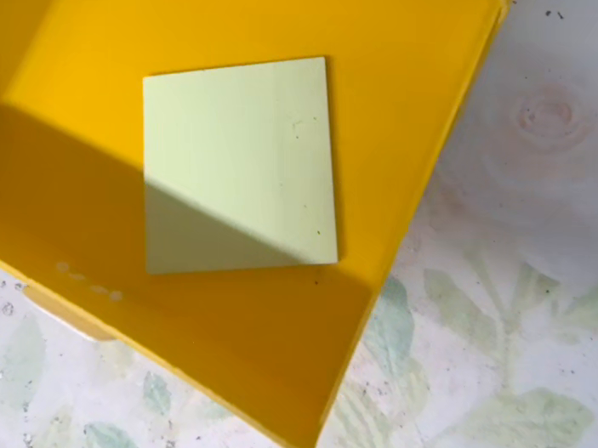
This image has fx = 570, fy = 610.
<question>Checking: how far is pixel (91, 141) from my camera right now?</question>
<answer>23.7 centimeters</answer>
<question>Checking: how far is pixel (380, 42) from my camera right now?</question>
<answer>22.4 centimeters</answer>
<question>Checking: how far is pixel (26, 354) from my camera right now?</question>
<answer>31.0 centimeters</answer>
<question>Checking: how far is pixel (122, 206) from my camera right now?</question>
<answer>23.3 centimeters</answer>
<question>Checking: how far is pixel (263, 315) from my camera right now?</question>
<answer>22.3 centimeters</answer>
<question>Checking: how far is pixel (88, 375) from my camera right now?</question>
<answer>30.5 centimeters</answer>
